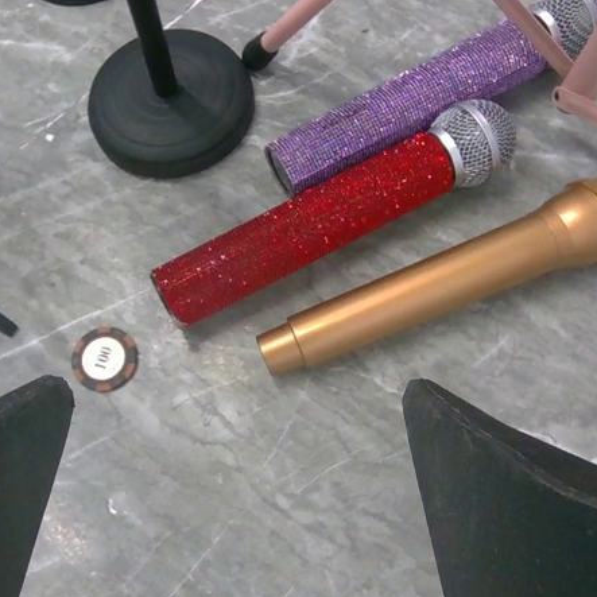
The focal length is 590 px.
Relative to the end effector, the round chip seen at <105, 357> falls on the left.
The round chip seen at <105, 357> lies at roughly 35.2 centimetres from the camera.
